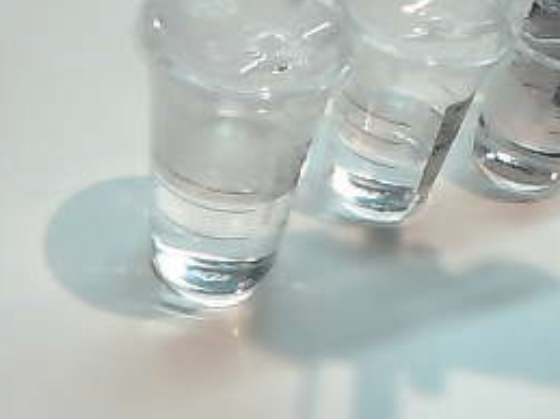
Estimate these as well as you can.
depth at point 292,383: 475 mm
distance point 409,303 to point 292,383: 87 mm
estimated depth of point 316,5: 437 mm
